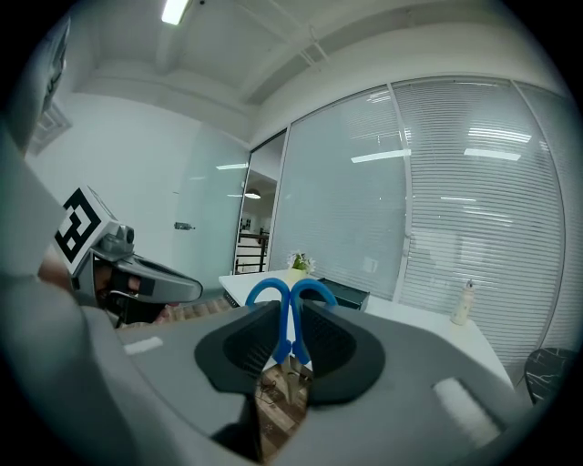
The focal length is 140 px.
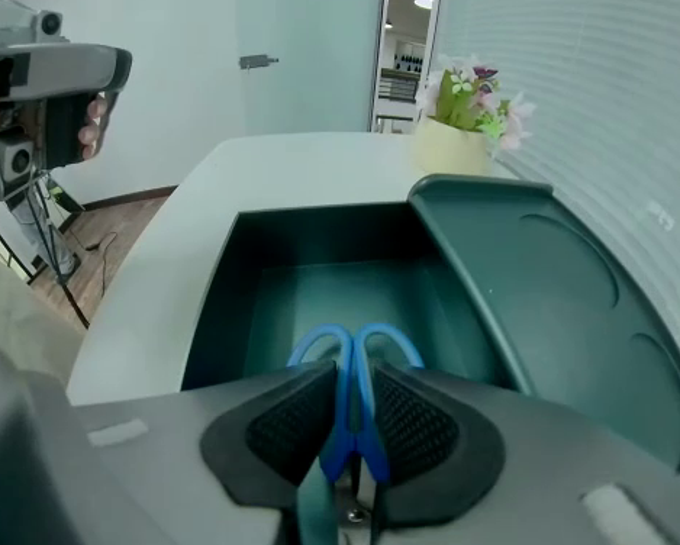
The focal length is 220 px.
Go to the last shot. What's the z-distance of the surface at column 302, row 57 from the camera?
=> Looks like 104 cm.
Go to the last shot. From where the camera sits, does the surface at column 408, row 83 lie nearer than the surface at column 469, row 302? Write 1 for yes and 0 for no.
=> 0
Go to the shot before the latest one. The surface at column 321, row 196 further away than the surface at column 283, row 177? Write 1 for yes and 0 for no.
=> 0
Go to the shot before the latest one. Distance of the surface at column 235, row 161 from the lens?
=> Maybe 194 cm.
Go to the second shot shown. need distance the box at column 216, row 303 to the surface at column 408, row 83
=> They're about 234 cm apart.
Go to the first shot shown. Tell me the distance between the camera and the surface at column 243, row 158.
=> About 206 cm from the camera.
